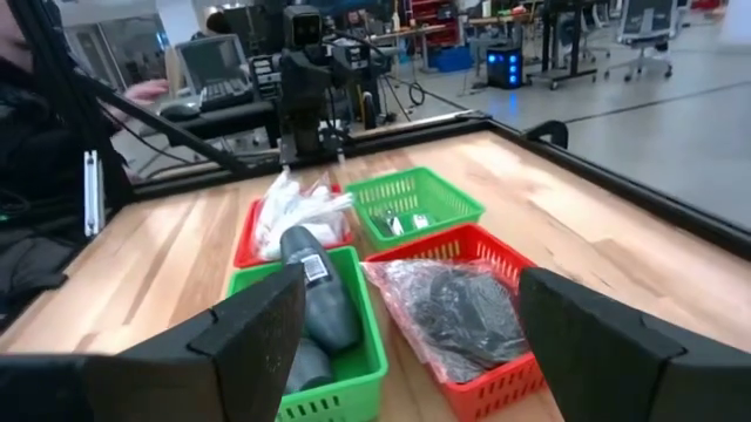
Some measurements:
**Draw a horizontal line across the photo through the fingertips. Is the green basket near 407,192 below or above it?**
Above.

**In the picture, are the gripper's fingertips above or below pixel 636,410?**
Above.

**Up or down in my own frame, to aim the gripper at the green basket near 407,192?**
Down.

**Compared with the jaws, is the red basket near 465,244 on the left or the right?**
Right.

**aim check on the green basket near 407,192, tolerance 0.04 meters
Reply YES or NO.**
NO.

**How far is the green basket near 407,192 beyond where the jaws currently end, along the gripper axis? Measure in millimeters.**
388 millimeters.

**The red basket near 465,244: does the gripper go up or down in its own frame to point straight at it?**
Down.

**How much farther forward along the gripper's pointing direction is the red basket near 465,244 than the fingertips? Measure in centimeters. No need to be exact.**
23 centimeters.

